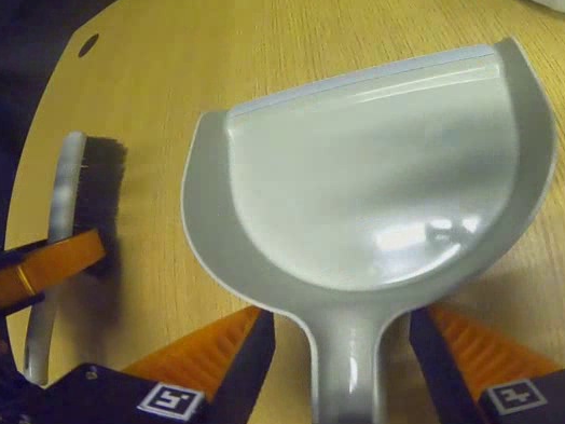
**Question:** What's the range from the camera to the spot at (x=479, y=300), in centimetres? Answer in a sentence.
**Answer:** The distance between the camera and the spot at (x=479, y=300) comes out to 13.0 cm.

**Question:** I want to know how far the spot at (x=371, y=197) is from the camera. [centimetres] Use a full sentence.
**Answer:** The camera sees the spot at (x=371, y=197) at a depth of 15.8 cm.

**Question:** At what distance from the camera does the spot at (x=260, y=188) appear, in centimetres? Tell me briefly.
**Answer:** The spot at (x=260, y=188) sits 18.7 cm from the camera.

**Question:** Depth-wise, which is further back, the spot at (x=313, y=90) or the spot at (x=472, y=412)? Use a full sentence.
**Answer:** Of the pair the spot at (x=313, y=90) and the spot at (x=472, y=412), the one farther out is the spot at (x=313, y=90).

